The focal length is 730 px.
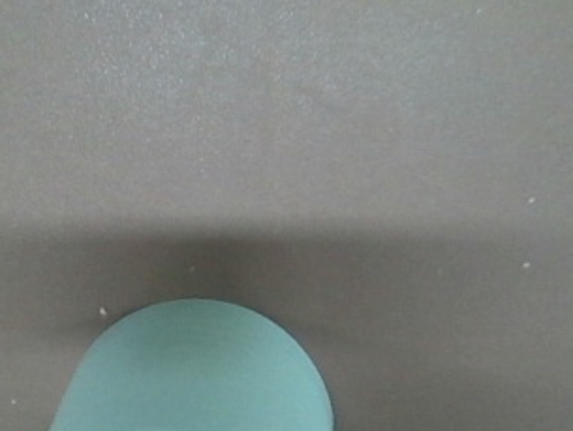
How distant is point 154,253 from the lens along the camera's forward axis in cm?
19.5

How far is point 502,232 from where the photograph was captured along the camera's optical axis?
19.9cm

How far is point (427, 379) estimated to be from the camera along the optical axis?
201mm

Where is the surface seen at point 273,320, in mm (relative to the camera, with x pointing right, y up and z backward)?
(-4, -29, -198)

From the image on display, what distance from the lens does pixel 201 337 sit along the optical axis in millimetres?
169

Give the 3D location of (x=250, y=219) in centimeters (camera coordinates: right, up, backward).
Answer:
(-1.0, -0.1, -19.6)

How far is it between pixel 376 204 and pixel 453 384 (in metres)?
0.054

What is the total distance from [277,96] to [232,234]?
0.123ft

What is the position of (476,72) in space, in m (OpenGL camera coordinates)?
(0.048, 0.036, -0.196)

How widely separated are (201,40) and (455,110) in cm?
6.8

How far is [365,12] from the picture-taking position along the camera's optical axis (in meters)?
0.194

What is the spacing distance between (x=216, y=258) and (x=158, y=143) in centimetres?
3.4

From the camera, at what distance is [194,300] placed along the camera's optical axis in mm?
196

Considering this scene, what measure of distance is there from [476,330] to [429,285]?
1.8 cm

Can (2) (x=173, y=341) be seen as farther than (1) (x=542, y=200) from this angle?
No

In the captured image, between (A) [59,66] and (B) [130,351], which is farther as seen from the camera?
(A) [59,66]

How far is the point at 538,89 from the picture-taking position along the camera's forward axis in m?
0.197

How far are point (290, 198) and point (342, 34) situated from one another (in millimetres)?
43

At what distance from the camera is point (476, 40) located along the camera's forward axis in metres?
0.196

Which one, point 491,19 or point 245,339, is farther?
point 491,19

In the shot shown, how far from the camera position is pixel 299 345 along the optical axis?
19.9 centimetres
